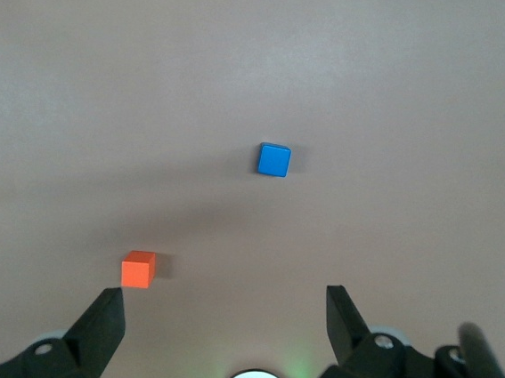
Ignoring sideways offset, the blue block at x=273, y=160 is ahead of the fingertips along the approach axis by 0.435m.
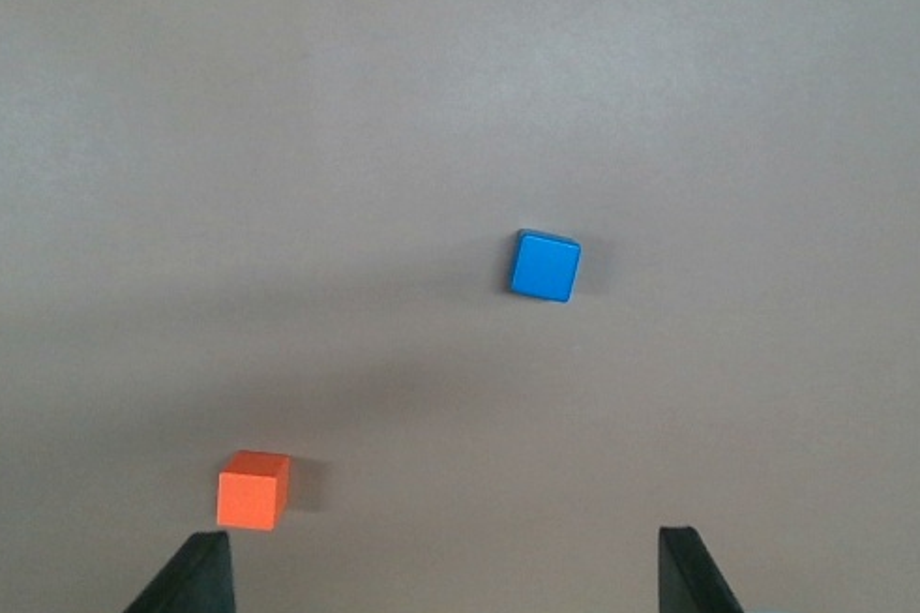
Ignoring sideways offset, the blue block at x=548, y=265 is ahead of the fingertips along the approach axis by 0.441m.
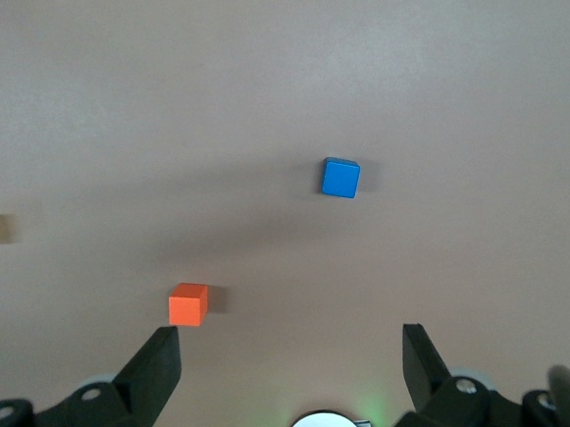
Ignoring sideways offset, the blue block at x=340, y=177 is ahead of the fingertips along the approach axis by 0.404m.
